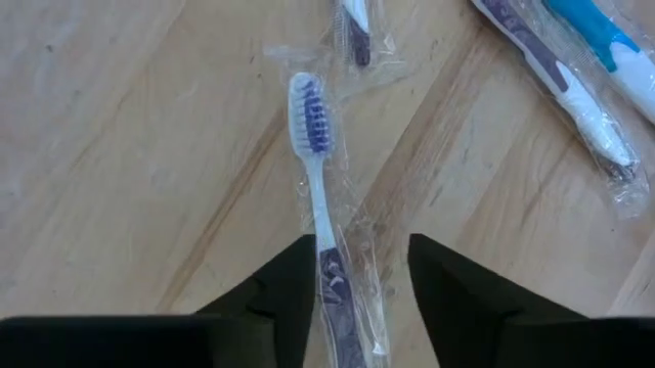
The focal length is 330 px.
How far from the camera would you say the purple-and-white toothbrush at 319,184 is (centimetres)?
about 12.7 centimetres

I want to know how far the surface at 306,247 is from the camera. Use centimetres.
about 9.4 centimetres

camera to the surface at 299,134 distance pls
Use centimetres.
about 12.2 centimetres

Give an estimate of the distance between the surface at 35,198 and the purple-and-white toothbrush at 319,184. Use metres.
about 0.096 metres

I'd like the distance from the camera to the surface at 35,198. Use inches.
about 4.3 inches

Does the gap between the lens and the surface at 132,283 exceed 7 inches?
nope

